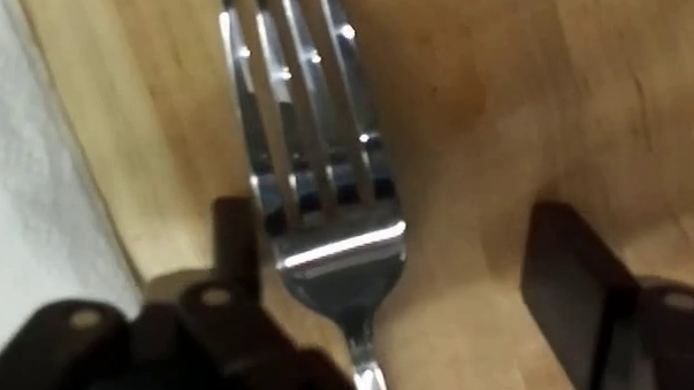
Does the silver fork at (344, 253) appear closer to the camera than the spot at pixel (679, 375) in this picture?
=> No
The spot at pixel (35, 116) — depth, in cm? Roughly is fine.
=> 16 centimetres
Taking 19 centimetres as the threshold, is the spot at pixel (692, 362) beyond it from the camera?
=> No
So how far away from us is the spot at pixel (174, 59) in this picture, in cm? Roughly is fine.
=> 16 centimetres
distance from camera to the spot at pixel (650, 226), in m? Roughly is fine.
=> 0.18 metres
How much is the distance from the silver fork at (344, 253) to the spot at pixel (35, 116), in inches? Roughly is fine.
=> 3 inches
